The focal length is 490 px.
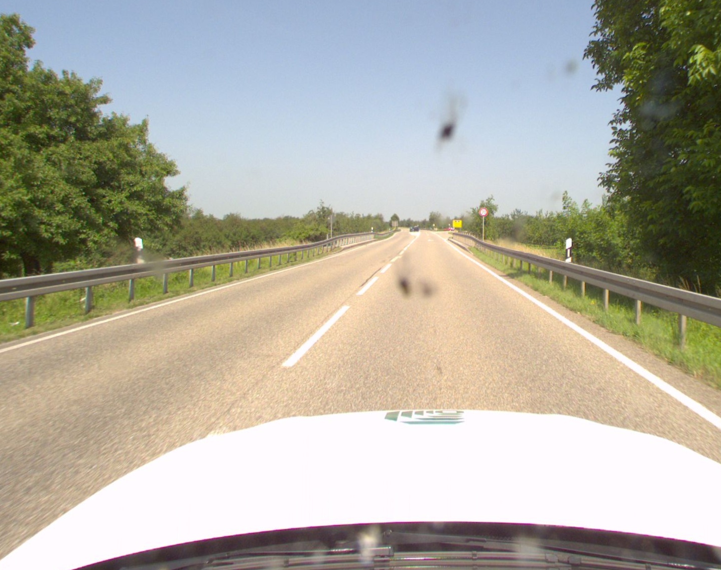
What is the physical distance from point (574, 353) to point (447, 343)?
1.60 m

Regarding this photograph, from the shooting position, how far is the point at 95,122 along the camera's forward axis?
1724cm

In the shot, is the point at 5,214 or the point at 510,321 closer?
the point at 510,321

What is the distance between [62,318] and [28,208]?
3.69 m

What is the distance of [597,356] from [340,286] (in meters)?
8.49

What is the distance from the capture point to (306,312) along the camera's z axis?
9.17 metres

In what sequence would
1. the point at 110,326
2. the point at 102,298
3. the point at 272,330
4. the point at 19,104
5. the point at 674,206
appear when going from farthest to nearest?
the point at 19,104
the point at 102,298
the point at 674,206
the point at 110,326
the point at 272,330

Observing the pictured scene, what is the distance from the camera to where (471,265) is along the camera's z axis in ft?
64.7

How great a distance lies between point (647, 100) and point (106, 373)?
12549 millimetres

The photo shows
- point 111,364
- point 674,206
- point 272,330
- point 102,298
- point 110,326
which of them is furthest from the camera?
point 102,298

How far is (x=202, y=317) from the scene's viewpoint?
8902 millimetres

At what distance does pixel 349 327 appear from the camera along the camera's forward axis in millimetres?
7705

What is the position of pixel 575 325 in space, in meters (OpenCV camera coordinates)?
(3.34, 0.62, 7.30)

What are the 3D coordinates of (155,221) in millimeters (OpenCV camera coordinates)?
(-6226, -2016, 15835)

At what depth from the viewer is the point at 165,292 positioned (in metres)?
13.6

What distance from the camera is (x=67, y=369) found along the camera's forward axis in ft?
19.4

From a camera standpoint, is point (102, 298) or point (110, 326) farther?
point (102, 298)

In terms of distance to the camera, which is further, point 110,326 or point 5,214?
point 5,214

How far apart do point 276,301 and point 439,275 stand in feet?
22.3

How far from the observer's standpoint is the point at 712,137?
27.8 feet

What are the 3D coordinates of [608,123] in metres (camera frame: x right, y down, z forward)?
(7.08, -4.49, 12.68)

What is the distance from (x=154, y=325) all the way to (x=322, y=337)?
302cm

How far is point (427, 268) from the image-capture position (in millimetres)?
18461
